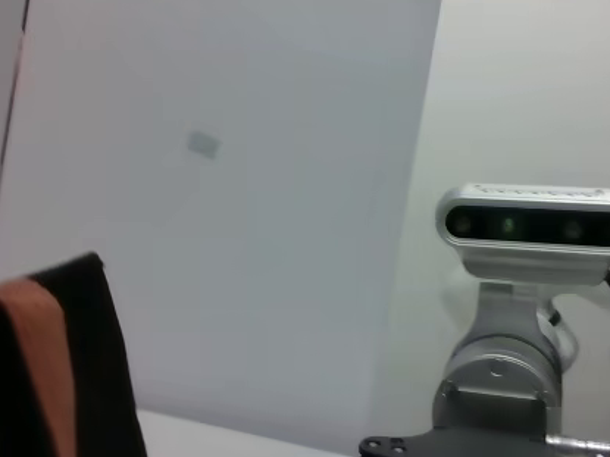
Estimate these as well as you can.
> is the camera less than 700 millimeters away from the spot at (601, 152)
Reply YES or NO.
NO.
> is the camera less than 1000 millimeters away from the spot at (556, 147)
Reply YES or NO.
NO.
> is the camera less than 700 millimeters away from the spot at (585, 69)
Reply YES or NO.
NO.
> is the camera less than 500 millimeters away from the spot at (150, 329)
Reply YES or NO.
NO.
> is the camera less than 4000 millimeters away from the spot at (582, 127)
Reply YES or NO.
YES.
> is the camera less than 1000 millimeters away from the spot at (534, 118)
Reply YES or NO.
NO.
